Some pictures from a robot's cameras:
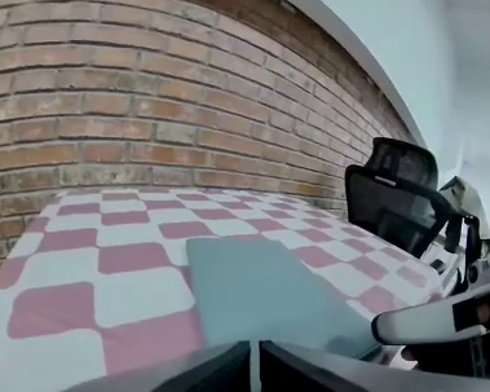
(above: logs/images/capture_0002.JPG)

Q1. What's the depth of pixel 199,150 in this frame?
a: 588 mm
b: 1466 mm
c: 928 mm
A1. a: 588 mm

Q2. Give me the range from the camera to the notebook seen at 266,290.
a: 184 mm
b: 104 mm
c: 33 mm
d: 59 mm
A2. a: 184 mm

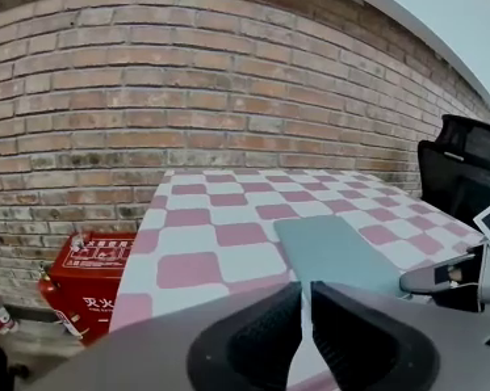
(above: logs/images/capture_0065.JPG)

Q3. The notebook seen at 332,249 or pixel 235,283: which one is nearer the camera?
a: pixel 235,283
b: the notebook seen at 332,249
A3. a: pixel 235,283

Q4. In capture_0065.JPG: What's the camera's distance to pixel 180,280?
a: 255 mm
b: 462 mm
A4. a: 255 mm

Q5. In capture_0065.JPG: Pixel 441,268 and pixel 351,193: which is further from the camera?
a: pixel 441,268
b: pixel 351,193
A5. b: pixel 351,193

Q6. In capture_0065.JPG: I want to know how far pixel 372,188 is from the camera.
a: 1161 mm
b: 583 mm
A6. b: 583 mm

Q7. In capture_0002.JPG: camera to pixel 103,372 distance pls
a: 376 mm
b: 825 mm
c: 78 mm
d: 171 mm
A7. c: 78 mm

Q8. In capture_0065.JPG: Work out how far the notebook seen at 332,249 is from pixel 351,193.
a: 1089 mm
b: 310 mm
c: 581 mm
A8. b: 310 mm

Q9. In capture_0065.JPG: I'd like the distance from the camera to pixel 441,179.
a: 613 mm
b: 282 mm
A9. a: 613 mm

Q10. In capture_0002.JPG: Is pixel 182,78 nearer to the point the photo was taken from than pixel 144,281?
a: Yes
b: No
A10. b: No

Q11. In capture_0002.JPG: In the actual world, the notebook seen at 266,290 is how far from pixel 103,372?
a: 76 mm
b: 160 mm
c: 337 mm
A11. b: 160 mm

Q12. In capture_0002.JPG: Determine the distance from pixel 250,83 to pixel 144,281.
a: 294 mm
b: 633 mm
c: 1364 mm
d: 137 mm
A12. b: 633 mm

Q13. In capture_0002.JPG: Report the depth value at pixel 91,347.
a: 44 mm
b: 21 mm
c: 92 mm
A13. c: 92 mm

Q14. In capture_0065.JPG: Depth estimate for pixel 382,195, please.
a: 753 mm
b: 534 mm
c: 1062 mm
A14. b: 534 mm

